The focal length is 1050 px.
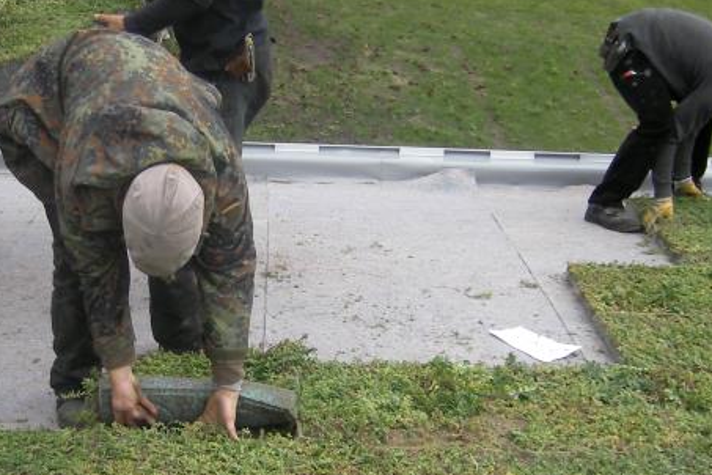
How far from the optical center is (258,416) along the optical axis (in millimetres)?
3290

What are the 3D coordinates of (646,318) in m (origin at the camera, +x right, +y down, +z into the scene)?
(1.17, 0.33, 4.36)

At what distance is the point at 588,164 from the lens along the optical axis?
6.31 metres

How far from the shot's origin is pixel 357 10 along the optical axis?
10560 millimetres

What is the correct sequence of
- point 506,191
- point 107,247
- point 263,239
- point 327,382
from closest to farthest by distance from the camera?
point 107,247 → point 327,382 → point 263,239 → point 506,191

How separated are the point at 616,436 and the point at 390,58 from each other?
668 centimetres

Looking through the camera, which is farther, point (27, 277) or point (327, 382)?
point (27, 277)

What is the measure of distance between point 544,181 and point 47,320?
124 inches

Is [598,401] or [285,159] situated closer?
[598,401]

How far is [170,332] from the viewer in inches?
151

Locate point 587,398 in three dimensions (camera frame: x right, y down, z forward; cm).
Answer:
(79, 55, 365)

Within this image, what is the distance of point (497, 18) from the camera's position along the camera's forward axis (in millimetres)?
10767

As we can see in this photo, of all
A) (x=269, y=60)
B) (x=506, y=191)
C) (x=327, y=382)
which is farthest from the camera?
(x=506, y=191)

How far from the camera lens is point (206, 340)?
118 inches

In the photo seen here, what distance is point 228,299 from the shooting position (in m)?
2.91

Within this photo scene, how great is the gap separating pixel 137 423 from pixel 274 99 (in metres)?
5.78

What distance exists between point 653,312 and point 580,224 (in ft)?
4.22

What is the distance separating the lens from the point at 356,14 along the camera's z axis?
1043cm

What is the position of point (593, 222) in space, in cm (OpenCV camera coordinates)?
(123, -7, 566)

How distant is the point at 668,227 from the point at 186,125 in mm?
3426

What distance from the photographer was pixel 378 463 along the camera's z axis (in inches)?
124

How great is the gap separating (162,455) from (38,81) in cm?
116

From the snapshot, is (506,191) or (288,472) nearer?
(288,472)
